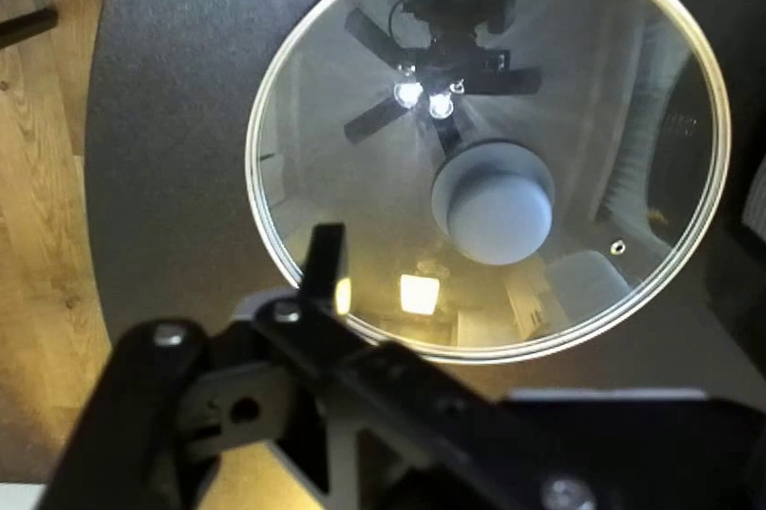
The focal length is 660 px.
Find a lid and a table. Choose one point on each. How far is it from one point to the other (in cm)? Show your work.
Lid: pixel (488, 148), depth ≈ 34.3 cm
Table: pixel (175, 157), depth ≈ 36.9 cm
Difference in the image plane ≈ 17.0 cm
Depth difference = 36.9 − 34.3 = 2.6 cm
Distance = √(difference in the image plane² + depth difference²) = √(17.0² + 2.6²) = 17.2 cm
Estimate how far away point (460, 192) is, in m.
0.33
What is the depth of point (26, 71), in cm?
107.8
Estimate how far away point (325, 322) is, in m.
0.11
